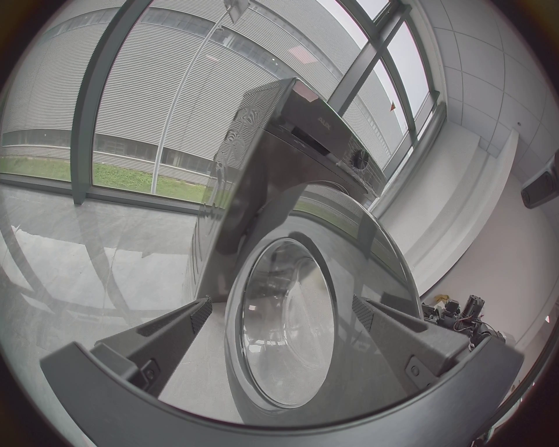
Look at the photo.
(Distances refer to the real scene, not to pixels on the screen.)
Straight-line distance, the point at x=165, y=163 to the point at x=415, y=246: 321 centimetres.
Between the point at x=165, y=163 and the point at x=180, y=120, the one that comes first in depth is the point at x=180, y=120.
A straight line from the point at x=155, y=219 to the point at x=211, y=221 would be 69 centimetres long.
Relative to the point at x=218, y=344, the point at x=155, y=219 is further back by 31 centimetres.
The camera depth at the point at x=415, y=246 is 188 centimetres.
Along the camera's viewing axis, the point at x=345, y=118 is 108 centimetres out.
